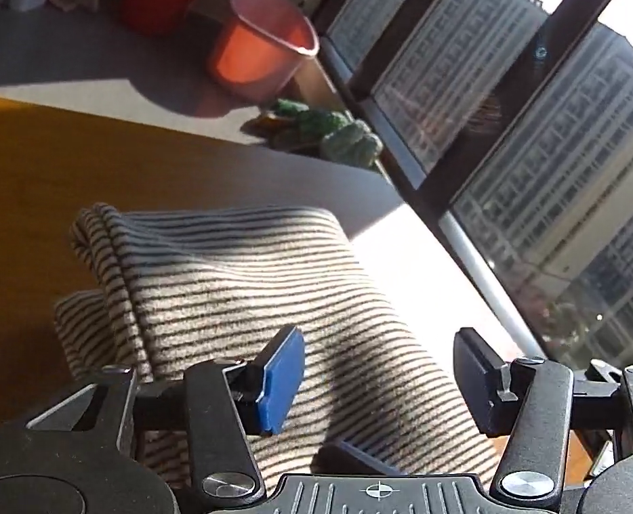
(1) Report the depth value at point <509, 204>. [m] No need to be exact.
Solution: 1.3
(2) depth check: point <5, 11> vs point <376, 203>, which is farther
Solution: point <5, 11>
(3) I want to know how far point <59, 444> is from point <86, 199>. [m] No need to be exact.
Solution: 0.2
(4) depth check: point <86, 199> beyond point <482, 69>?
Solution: No.
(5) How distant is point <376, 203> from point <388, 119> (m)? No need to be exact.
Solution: 1.4
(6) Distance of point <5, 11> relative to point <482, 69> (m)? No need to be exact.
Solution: 1.7
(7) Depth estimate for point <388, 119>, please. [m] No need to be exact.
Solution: 1.8
